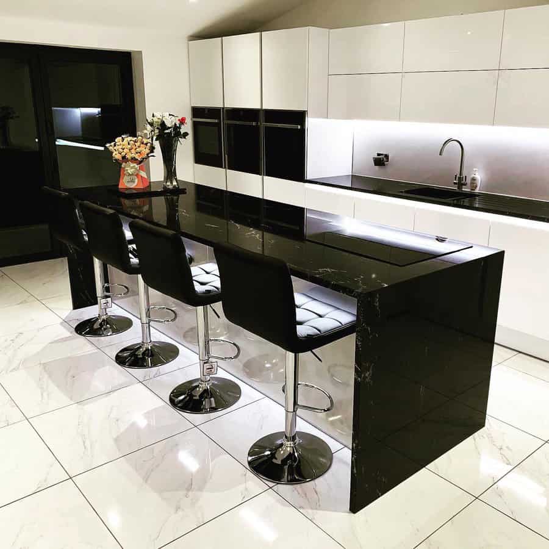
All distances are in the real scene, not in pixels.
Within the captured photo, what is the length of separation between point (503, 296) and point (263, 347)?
1806 millimetres

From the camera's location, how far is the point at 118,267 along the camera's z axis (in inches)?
136

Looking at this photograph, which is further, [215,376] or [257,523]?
[215,376]

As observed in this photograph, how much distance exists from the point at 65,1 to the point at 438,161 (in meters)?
3.60

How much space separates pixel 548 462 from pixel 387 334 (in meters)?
1.17

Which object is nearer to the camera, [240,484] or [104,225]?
[240,484]

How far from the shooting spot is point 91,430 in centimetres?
305

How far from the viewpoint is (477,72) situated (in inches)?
161

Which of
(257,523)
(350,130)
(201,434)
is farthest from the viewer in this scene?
(350,130)

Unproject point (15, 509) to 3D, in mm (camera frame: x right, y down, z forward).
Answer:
(-1106, 1004, 2461)

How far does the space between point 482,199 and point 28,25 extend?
439 cm

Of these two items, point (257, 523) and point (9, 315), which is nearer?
point (257, 523)

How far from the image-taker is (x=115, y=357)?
153 inches

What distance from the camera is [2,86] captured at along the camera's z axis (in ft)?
18.9

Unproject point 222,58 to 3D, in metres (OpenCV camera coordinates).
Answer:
(-0.54, -2.22, 5.92)

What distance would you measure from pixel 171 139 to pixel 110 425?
196cm

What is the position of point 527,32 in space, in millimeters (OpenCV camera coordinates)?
(1650, -1583, 3762)

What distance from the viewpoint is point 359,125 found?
5.66 m

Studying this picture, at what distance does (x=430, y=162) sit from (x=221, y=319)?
102 inches

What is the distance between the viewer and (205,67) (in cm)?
617

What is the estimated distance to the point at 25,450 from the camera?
2879 mm

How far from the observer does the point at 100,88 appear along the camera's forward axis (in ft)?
20.6

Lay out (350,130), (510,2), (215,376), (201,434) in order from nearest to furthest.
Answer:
(201,434) < (215,376) < (510,2) < (350,130)
